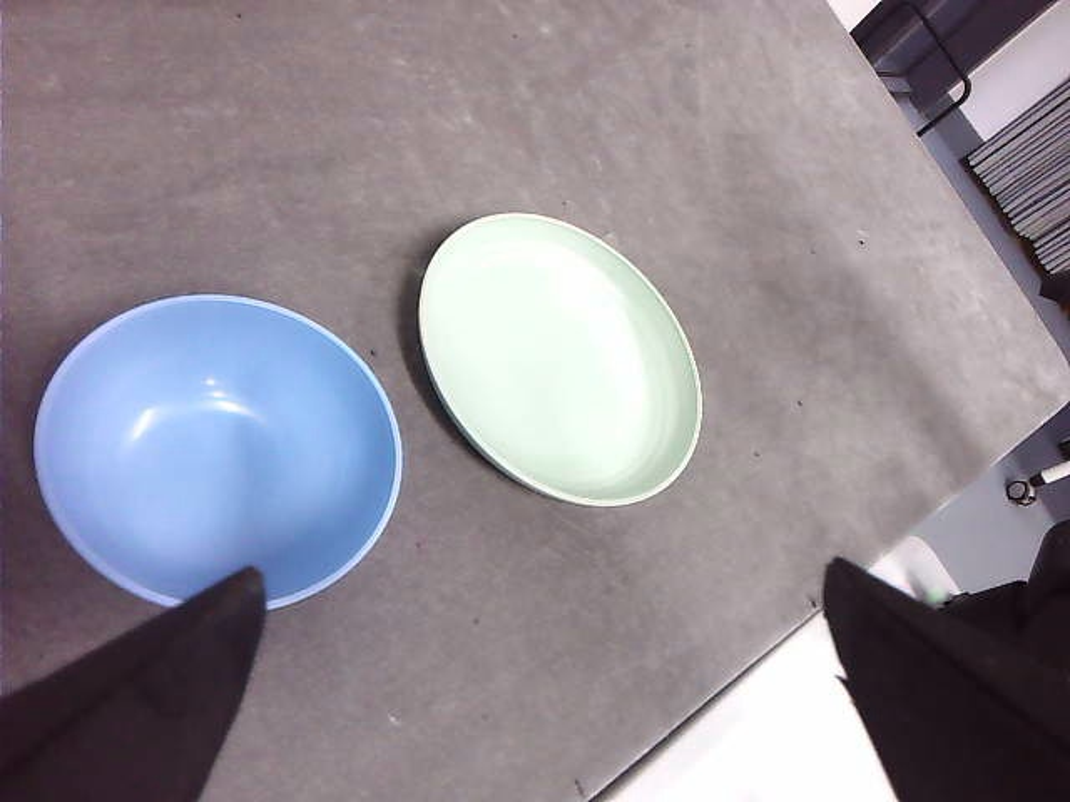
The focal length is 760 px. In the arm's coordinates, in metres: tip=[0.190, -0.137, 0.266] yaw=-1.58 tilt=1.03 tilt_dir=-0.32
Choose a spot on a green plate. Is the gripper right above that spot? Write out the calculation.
Green plate: at (559, 355)
Going straight down, the gripper lands at: (268, 785)
Error right in the image ≈ 0.125 m
Error up in the image ≈ 0.249 m
Image right, in the arm's axes = (cos(yaw), sin(yaw)) = (cos(-1.58), sin(-1.58)) = (-0.009, -1.000)
Image up, in the arm's axes = (-sin(yaw), cos(yaw)) = (1.000, -0.009)
Move = error right · image right + error up · image up = 0.125 · (-0.009, -1.000) + 0.249 · (1.000, -0.009) = (0.248, -0.127) m
New position = tip + move = (0.190, -0.137) + (0.248, -0.127) = (0.438, -0.264) m
Distance to move = √(0.248² + (-0.127)²) = 0.279 m
Lined up (within 0.02 m)? 0.279 ≥ 0.02, so no
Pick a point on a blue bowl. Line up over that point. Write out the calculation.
Blue bowl: at (218, 438)
Going straight down, the gripper lands at: (268, 785)
Error right in the image ≈ -0.053 m
Error up in the image ≈ 0.140 m
Image right, in the arm's axes = (cos(yaw), sin(yaw)) = (cos(-1.58), sin(-1.58)) = (-0.009, -1.000)
Image up, in the arm's axes = (-sin(yaw), cos(yaw)) = (1.000, -0.009)
Move = error right · image right + error up · image up = -0.053 · (-0.009, -1.000) + 0.140 · (1.000, -0.009) = (0.140, 0.052) m
New position = tip + move = (0.190, -0.137) + (0.140, 0.052) = (0.330, -0.085) m
Distance to move = √(0.140² + 0.052²) = 0.149 m
Lined up before the move (within 0.02 m)? 0.149 ≥ 0.02, so no
